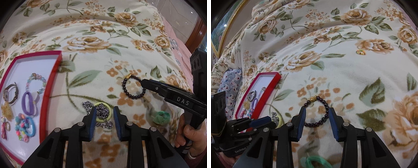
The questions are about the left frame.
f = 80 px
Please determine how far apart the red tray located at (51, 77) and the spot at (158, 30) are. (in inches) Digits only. 28.3
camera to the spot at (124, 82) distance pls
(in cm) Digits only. 18.3
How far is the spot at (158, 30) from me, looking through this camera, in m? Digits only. 0.382
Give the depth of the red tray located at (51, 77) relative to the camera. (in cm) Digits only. 13.6
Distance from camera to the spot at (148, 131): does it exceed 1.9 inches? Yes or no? Yes.
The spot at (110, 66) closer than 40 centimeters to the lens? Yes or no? Yes.
